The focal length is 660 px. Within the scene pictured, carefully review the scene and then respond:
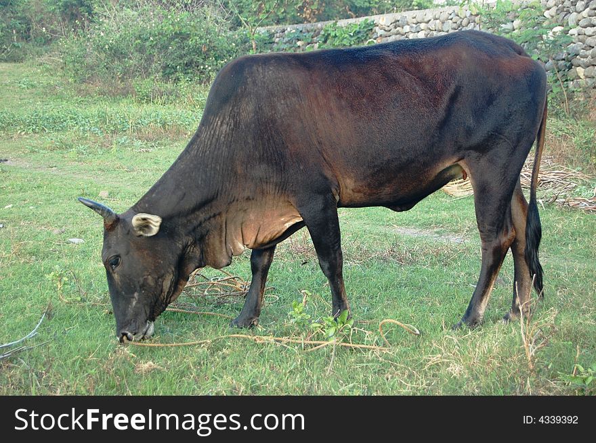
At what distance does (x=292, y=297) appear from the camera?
5406 millimetres

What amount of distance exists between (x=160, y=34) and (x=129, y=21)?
1.15 m

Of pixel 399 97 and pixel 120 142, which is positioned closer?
pixel 399 97

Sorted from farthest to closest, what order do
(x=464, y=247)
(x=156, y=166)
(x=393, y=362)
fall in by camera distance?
1. (x=156, y=166)
2. (x=464, y=247)
3. (x=393, y=362)

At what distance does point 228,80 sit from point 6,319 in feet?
7.63

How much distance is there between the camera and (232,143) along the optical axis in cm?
451

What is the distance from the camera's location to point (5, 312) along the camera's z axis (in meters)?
4.85

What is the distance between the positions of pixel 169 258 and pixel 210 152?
78cm

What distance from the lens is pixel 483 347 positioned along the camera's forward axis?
13.0ft

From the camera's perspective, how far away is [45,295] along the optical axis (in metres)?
5.17

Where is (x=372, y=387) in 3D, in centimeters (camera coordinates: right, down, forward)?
(42, 94, 372)

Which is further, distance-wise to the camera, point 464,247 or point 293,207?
point 464,247

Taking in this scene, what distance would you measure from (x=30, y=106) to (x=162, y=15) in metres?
5.17

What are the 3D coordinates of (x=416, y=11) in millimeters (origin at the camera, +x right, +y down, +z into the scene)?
(2825, -5007, 15594)

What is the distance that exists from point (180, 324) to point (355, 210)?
437cm

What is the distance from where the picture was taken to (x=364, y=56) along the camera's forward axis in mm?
4648

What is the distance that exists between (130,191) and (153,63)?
835 centimetres

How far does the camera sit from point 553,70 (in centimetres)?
1212

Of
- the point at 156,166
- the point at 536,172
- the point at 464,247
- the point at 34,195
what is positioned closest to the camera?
the point at 536,172

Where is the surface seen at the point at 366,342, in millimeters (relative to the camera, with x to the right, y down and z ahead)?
(447, 797, 4312)

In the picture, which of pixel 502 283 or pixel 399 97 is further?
pixel 502 283

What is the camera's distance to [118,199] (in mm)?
8547

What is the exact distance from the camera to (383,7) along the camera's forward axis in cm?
2117
